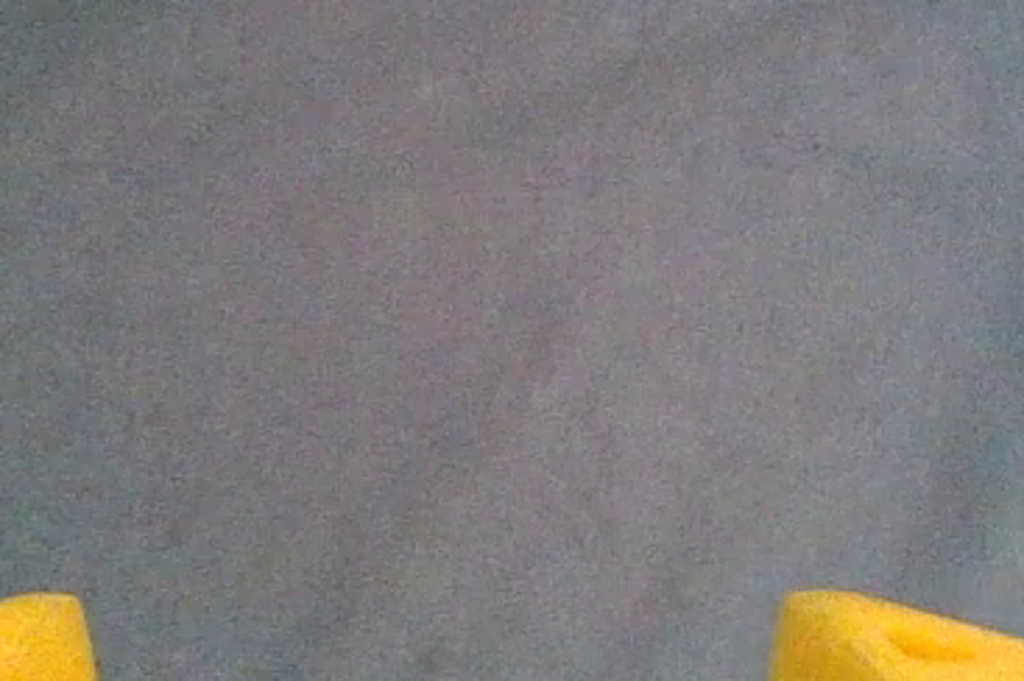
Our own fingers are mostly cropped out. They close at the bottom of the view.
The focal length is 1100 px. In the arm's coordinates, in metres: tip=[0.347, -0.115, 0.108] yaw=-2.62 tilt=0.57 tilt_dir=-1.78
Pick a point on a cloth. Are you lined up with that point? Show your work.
Cloth: pixel (397, 129)
Spot straight below the gripper: (207, 440)
Gap right in the picture ≈ 0.032 m
Gap up in the picture ≈ 0.049 m
Picture right, in the arm's axes = (cos(yaw), sin(yaw)) = (cos(-2.62), sin(-2.62)) = (-0.867, -0.498)
Picture up, in the arm's axes = (-sin(yaw), cos(yaw)) = (0.498, -0.867)
Move = gap right · picture right + gap up · picture up = 0.032 · (-0.867, -0.498) + 0.049 · (0.498, -0.867) = (-0.003, -0.058) m
Target = tip + move = (0.347, -0.115) + (-0.003, -0.058) = (0.344, -0.173) m
Distance to move = √((-0.003)² + (-0.058)²) = 0.058 m
Lined up (within 0.02 m)? 0.058 ≥ 0.02, so no
